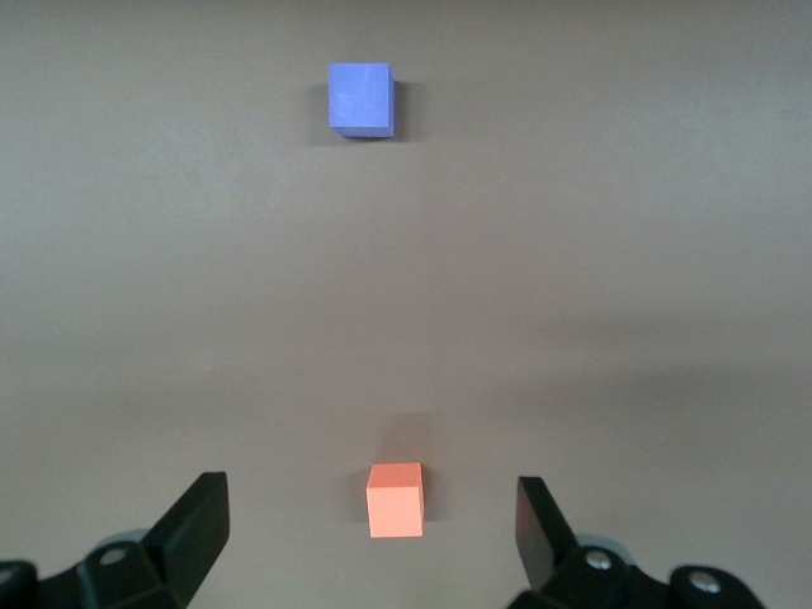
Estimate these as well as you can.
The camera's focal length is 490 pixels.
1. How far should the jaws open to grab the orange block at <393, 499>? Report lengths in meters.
0.066
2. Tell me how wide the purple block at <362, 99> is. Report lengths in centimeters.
6.6
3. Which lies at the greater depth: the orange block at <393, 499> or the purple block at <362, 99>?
orange block
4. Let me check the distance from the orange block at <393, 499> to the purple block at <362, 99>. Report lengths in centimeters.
43.4
